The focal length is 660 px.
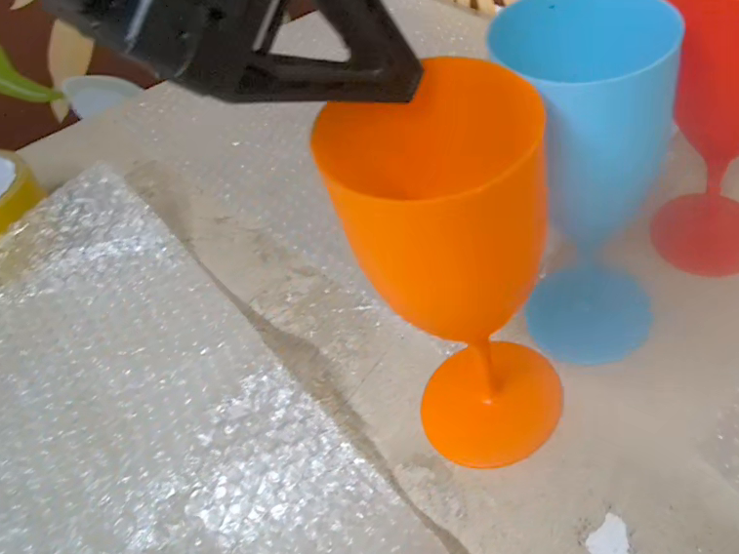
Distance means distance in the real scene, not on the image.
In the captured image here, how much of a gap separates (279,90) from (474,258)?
0.08 m

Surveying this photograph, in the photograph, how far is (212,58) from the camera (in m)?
0.19

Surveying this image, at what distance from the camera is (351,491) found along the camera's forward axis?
1.090 feet

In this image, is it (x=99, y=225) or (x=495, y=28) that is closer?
(x=495, y=28)

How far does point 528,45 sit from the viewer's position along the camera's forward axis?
291 millimetres

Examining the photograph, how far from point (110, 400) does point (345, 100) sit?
9.82 inches

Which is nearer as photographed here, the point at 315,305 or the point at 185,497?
the point at 185,497

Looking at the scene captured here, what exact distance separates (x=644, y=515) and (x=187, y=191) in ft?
1.30

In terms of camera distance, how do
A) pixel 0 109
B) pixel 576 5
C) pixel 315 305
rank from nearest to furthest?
pixel 576 5 → pixel 315 305 → pixel 0 109

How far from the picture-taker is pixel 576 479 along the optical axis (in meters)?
0.30

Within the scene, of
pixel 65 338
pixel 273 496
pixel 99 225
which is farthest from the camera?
pixel 99 225

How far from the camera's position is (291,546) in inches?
12.80

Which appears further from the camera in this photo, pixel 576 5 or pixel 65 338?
pixel 65 338

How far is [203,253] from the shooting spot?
491 mm

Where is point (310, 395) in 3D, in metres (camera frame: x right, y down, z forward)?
(-0.027, 0.060, 0.380)

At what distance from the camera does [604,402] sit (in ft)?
1.07

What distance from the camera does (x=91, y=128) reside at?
638 millimetres

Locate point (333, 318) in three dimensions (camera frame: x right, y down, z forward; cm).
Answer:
(-1.7, 2.3, 41.8)

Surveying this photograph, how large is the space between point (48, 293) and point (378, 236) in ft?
1.10

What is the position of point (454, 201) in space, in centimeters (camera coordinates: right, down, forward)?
(2.7, -2.2, 20.5)

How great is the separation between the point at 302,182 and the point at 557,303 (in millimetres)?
224

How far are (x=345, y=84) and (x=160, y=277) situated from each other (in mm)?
278

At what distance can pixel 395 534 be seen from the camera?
31.1 centimetres
